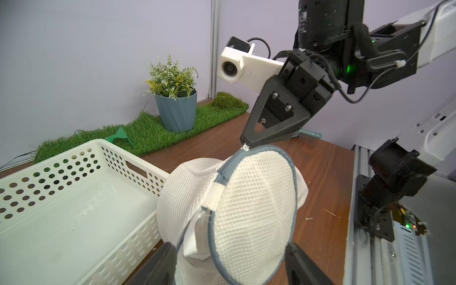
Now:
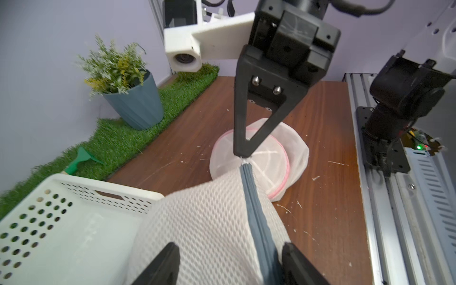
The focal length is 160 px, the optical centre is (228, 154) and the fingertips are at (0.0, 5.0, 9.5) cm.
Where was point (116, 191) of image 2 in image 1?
[145, 166]
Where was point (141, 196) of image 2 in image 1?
[164, 176]
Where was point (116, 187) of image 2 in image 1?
[145, 163]
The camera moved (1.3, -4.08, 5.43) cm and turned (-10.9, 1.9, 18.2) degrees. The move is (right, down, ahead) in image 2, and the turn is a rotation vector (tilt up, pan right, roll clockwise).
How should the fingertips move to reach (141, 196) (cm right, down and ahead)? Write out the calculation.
Match in image 1: (164, 176)
Lens distortion: small
Without the rotation = (164, 176) rotated by (10.9, -1.9, -18.2) degrees = (164, 166)
Parallax in y = 166 − 196 = -30 px
Pixels from centre = 166 − 154 = 12 px
Depth = (focal length × move down − pixels from centre × move ahead) / parallax = (160 × (-4.08) − 12 × 5.43) / (-30) = (-652.8 − 65.16) / (-30) = -717.96 / (-30) = 23.9 cm
Right of the camera ≈ -12.9 cm
Down from the camera ≈ 5.7 cm
From the fingertips = (right, down, depth) − fingertips = (-12.9, 5.7, 23.9) − (0.0, 5.0, 9.5) = (-12.9, 0.7, 14.4) cm
Would closing now pinch that exact spot? no
